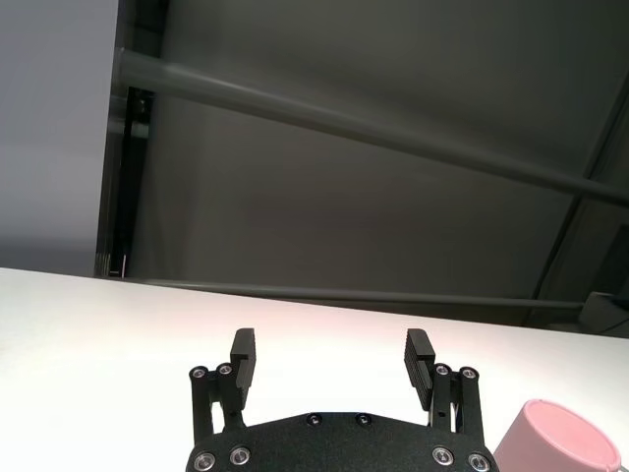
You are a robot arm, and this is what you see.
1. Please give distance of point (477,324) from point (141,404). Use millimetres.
459 mm
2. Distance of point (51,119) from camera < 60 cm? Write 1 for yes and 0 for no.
1
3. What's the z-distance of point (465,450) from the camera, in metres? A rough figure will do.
0.10 m
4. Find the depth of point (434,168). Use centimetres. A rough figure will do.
100 cm
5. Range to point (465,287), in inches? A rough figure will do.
48 in
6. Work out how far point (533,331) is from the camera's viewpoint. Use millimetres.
582 mm
